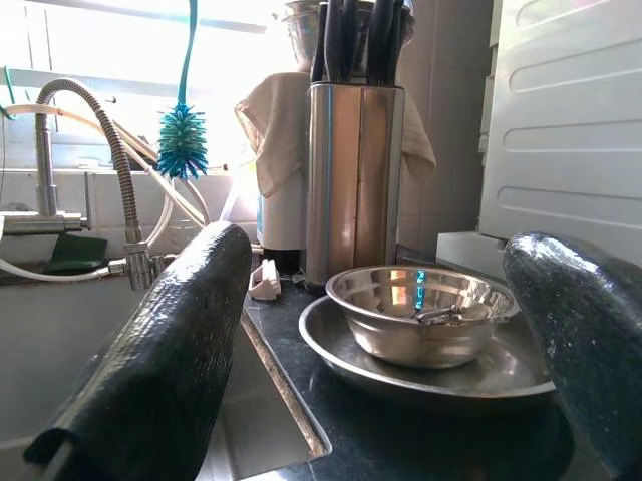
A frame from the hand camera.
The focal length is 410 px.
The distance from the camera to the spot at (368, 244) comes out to 46.8 cm.
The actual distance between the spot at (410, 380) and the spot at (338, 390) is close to 5.3 cm.
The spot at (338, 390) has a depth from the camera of 26.7 cm.
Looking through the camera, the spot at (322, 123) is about 45.0 cm away.
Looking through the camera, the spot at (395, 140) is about 45.6 cm away.
